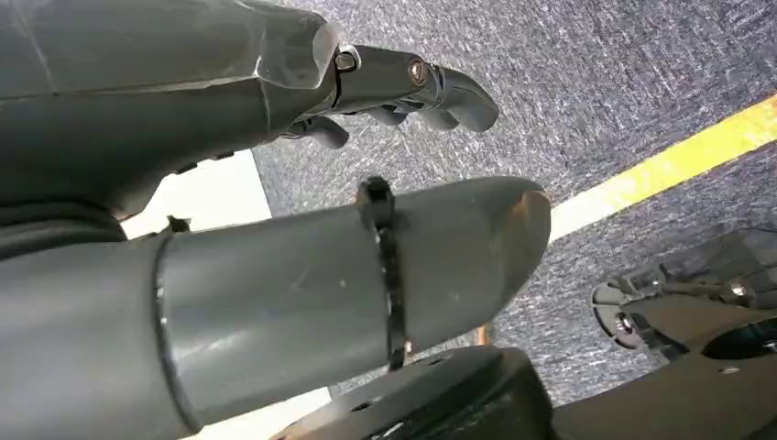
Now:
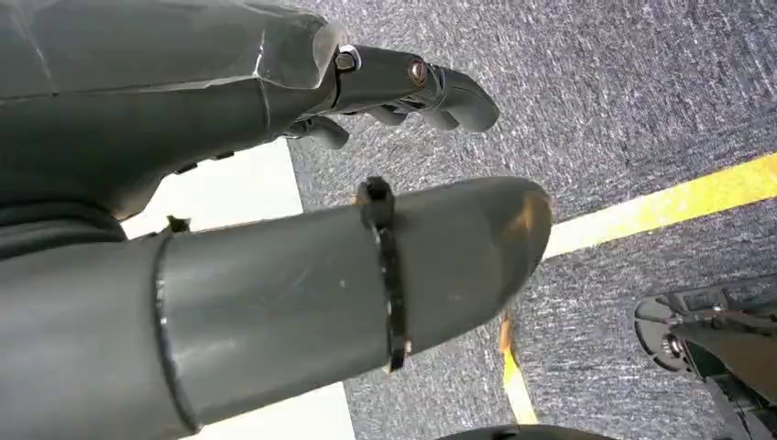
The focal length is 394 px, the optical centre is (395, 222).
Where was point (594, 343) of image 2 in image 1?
[563, 334]
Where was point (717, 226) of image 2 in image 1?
[649, 211]
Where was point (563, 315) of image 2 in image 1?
[532, 312]
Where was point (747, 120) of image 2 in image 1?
[656, 116]
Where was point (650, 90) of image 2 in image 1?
[575, 99]
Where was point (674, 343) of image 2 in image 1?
[625, 320]
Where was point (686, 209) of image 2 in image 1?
[621, 199]
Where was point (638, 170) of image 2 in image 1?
[576, 170]
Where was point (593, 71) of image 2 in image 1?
[527, 88]
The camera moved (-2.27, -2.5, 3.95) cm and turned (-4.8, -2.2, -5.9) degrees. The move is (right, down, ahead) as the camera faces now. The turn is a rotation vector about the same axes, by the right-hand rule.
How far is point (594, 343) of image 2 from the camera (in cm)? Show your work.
In image 1: (563, 334)
Lens distortion: small
With the camera's turn undone = (563, 334) rotated by (4.8, 2.2, 5.9) degrees = (566, 318)
Disparity in x = 566 - 594 = -28 px
Pixels from centre = 566 - 395 = 171 px
Depth = (focal length * move right - pixels from centre * move ahead) / disparity = (394 * (-2.27) - 171 * 3.95) / (-28) = (-894.38 - 675.45) / (-28) = -1569.83 / (-28) = 56.1 cm
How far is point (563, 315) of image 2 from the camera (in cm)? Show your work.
In image 1: (532, 312)
Lens distortion: small
With the camera's turn undone = (532, 312) rotated by (4.8, 2.2, 5.9) degrees = (538, 293)
Disparity in x = 538 - 563 = -25 px
Pixels from centre = 538 - 395 = 143 px
Depth = (focal length * move right - pixels from centre * move ahead) / disparity = (394 * (-2.27) - 143 * 3.95) / (-25) = (-894.38 - 564.85) / (-25) = -1459.23 / (-25) = 58.4 cm
